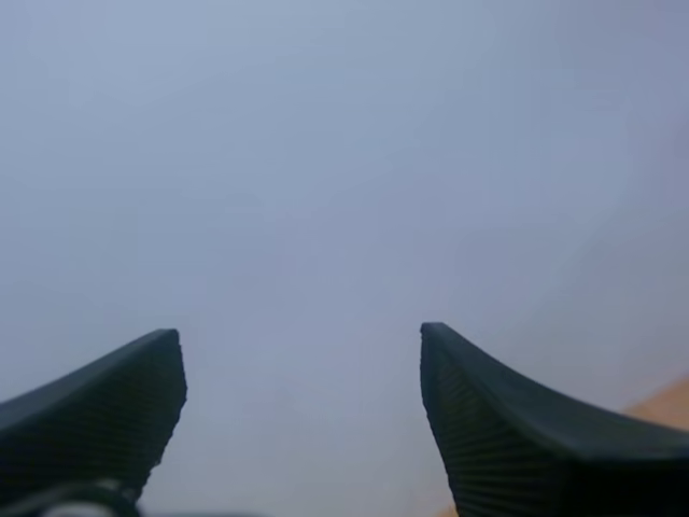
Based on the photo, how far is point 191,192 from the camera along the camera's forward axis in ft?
0.767

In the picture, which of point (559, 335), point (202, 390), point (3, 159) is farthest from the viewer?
point (559, 335)

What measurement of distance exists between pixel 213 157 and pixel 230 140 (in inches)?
0.56

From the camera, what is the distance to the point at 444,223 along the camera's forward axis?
252 millimetres

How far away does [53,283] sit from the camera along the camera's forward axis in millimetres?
250

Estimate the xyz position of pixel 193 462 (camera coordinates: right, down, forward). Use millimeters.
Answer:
(-114, 147, 297)

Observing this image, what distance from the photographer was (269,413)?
0.293 metres

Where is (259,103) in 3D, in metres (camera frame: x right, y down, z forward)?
(-0.047, -0.077, 0.211)

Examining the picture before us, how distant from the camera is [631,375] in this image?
1.345ft

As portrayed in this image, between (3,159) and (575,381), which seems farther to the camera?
(575,381)

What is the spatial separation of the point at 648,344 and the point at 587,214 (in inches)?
7.75

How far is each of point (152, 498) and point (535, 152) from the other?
1.158ft

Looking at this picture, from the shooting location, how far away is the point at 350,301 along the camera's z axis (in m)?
0.263

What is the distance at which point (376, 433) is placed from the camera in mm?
336

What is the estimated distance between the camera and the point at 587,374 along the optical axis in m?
0.386

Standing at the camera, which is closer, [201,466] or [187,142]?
[187,142]

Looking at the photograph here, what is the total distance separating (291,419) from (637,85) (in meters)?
0.308

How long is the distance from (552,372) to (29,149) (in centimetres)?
40.8

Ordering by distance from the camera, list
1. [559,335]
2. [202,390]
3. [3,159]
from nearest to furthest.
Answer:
[3,159] → [202,390] → [559,335]

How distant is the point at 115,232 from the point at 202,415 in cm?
13.3

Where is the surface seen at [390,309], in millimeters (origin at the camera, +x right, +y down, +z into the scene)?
(25, 34, 273)

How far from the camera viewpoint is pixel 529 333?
330 millimetres

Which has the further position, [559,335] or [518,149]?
[559,335]
